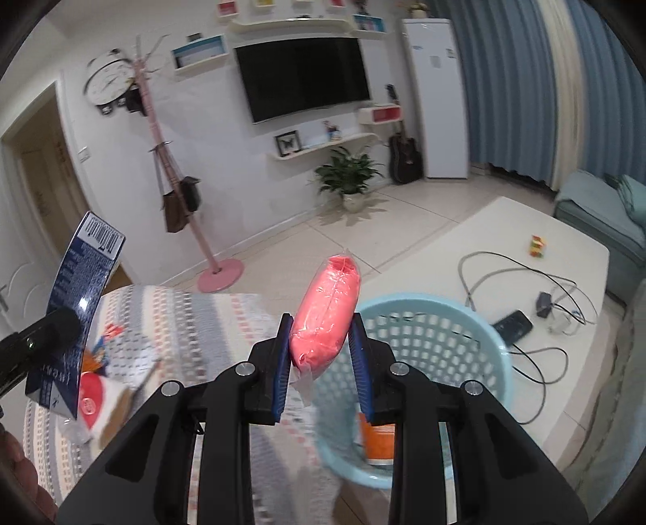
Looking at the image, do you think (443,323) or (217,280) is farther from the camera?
(217,280)

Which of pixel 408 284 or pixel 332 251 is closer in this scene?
pixel 408 284

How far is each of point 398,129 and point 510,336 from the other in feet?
7.342

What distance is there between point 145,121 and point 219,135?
0.559 metres

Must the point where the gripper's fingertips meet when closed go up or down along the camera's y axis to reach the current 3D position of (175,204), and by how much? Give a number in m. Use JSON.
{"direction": "up", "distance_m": 0.377}

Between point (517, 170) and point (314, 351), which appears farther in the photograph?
point (517, 170)

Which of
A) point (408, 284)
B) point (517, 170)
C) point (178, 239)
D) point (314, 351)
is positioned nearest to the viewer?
point (314, 351)

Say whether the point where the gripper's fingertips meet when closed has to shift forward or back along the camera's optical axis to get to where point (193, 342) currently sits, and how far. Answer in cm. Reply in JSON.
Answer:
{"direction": "forward", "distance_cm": 11.2}

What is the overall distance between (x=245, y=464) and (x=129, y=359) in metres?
0.287

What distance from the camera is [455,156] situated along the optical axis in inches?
79.57

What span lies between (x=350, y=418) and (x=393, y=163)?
232.1cm

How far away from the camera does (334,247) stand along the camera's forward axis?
1.665m

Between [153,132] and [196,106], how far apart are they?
1.277 ft

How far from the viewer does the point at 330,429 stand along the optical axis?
276mm

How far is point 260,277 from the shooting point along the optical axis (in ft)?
5.178

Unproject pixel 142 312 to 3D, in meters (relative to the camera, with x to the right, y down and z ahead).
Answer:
(-0.273, 0.074, 0.298)

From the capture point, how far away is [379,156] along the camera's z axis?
2.163m

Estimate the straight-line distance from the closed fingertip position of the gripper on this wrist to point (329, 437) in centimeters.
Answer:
19.4

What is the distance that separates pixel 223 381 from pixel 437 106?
2496mm

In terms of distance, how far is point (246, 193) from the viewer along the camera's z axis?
1733 millimetres

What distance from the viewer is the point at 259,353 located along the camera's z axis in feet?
0.288

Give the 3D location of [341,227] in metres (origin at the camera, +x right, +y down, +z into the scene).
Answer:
(0.134, -0.271, 1.869)

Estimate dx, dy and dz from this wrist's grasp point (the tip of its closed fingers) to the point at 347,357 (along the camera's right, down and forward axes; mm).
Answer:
(36, 110, 237)

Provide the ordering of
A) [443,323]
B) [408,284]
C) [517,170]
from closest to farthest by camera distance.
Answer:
1. [443,323]
2. [408,284]
3. [517,170]

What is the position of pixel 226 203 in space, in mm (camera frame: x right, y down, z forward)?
(-711, -437, 1690)

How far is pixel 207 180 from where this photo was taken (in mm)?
1545

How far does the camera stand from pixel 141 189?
1.308 meters
